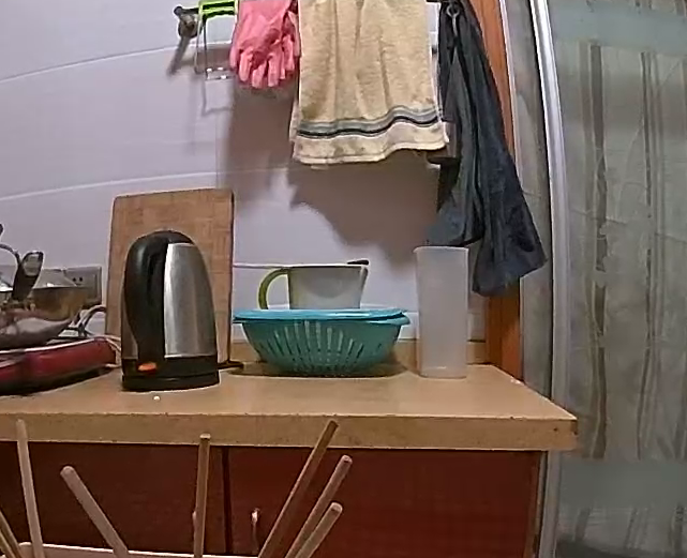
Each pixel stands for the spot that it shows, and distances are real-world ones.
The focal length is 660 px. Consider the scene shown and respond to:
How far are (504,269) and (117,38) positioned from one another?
0.952 meters

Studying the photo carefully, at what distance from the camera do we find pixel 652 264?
1543 millimetres

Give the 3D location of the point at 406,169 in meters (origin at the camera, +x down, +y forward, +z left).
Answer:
(-0.222, 1.313, -0.128)

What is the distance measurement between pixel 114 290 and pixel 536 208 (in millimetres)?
912

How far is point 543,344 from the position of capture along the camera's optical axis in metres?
1.387

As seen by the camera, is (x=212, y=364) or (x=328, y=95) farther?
(x=328, y=95)

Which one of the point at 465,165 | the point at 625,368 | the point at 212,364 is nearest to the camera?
the point at 212,364

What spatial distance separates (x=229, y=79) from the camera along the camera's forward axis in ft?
4.381

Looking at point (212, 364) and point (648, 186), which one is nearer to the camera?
point (212, 364)

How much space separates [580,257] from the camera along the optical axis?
154.9cm

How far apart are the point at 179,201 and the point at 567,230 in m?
0.814

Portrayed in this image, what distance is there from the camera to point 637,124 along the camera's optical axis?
1560 mm

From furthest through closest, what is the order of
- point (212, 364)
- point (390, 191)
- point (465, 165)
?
point (390, 191)
point (465, 165)
point (212, 364)

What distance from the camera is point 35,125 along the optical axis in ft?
4.424

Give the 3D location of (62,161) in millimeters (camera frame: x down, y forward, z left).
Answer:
(-282, 1342, 598)

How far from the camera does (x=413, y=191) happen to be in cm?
131.1

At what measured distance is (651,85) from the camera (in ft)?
5.111

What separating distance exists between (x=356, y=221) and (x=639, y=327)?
30.61 inches

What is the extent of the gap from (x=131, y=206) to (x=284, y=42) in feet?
1.494

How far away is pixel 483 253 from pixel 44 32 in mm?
1088

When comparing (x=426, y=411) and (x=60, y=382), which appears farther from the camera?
(x=60, y=382)

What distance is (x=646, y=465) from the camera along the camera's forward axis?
59.78 inches

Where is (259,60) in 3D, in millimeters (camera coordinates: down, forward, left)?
(-422, 1203, 145)
